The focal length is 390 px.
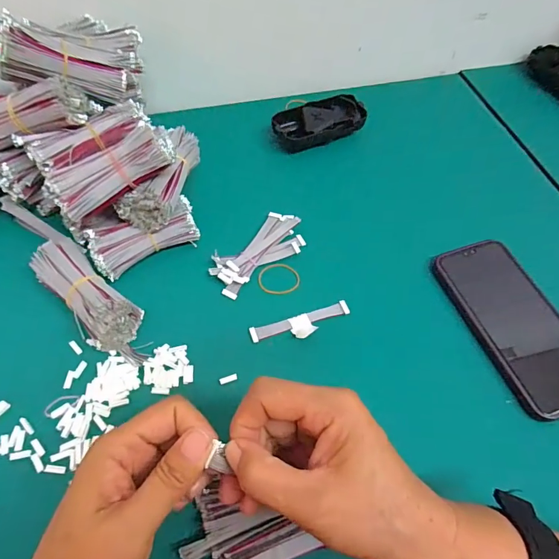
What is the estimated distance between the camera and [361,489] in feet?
0.598

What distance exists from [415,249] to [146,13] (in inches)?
17.98

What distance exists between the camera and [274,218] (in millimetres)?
404

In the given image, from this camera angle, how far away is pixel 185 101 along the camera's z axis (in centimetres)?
50.2

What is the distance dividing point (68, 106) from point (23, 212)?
127 millimetres

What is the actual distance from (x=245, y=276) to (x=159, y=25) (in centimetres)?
31.5

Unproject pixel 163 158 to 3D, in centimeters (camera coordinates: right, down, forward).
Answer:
(-9.3, -9.7, 31.6)

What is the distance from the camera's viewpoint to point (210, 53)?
49.7cm

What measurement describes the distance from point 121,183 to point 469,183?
1.483 feet

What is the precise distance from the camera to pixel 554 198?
0.454 meters

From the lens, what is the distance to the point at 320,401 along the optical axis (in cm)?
19.8

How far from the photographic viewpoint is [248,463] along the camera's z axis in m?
0.188

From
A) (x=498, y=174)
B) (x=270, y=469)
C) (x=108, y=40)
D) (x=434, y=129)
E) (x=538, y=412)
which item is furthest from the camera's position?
(x=434, y=129)

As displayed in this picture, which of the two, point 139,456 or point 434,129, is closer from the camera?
point 139,456

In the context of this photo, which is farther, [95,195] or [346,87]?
[346,87]

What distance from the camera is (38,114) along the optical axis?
31.7cm

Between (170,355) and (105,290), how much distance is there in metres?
0.074

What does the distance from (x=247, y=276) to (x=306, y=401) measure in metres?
0.182

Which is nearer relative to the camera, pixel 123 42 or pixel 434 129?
pixel 123 42

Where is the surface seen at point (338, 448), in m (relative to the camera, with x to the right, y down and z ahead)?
(0.029, 0.082, 0.192)

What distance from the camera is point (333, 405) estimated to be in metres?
0.197

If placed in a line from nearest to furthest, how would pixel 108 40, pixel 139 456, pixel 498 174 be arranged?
1. pixel 139 456
2. pixel 108 40
3. pixel 498 174

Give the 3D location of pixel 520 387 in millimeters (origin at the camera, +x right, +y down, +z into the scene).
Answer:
(193, 87, 317)
